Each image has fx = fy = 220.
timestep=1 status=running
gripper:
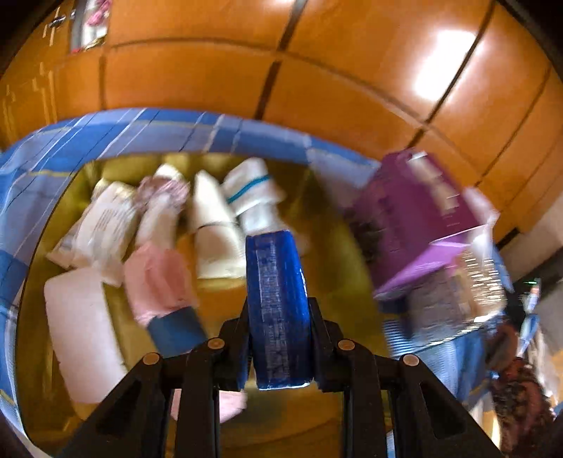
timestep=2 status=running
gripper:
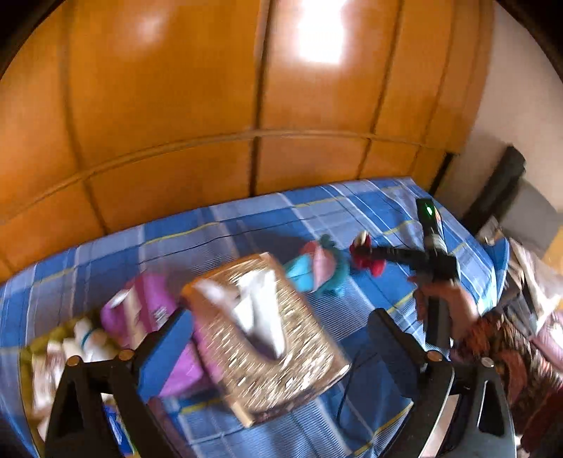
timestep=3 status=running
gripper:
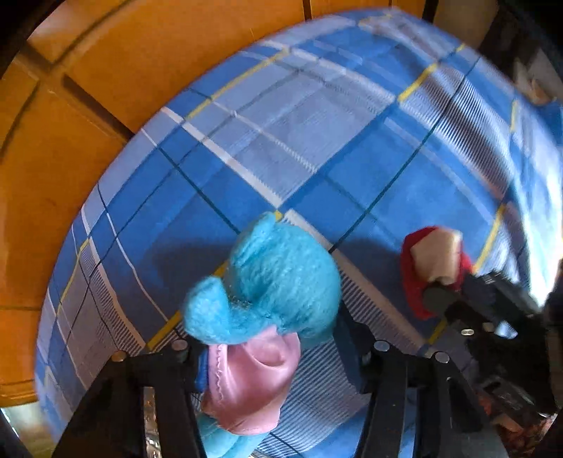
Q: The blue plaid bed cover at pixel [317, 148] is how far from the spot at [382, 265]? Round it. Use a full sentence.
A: A straight line from the spot at [382, 265] to the blue plaid bed cover at pixel [317, 148] would be 10 cm long.
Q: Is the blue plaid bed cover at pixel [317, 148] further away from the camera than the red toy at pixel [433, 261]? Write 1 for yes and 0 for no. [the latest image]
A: 1
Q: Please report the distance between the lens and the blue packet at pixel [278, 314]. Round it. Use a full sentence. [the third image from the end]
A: The blue packet at pixel [278, 314] lies at roughly 9 cm from the camera.
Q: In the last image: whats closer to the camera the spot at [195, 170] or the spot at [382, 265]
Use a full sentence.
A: Between the spot at [195, 170] and the spot at [382, 265], the one closer to the camera is the spot at [382, 265].
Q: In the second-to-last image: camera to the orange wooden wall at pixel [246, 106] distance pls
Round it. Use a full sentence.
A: From the lens, the orange wooden wall at pixel [246, 106] is about 37 cm away.
